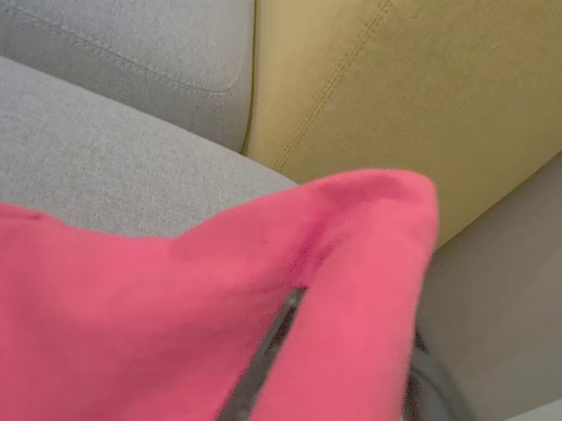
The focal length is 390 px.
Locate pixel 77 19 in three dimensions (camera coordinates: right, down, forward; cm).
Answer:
(-17.6, -16.5, 39.2)

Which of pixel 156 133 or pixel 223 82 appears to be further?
pixel 223 82

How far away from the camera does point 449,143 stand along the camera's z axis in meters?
0.405

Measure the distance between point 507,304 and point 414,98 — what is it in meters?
0.279

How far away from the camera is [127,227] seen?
22.8cm

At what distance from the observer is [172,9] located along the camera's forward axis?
18.53 inches

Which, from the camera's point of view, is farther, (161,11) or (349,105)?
(161,11)

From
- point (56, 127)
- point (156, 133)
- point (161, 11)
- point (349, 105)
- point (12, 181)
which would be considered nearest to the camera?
point (12, 181)

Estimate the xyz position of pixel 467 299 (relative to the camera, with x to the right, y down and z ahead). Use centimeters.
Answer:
(25.5, 12.1, 50.0)

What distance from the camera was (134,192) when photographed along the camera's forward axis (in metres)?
0.251

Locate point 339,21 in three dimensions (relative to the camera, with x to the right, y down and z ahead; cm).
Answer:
(5.6, -17.5, 38.8)

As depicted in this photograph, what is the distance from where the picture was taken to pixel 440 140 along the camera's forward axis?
1.322 ft

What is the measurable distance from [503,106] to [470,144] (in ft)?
0.155

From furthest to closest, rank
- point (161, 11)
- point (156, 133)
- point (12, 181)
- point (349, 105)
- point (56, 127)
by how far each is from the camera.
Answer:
point (161, 11), point (349, 105), point (156, 133), point (56, 127), point (12, 181)

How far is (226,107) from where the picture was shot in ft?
1.519

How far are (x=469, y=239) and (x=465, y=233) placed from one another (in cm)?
1.3

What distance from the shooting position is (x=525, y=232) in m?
0.453

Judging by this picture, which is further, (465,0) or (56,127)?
(465,0)

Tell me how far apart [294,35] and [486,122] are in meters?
0.236

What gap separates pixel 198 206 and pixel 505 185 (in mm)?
366

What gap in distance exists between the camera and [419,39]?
0.344 meters

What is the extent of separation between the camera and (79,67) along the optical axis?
39.3 cm
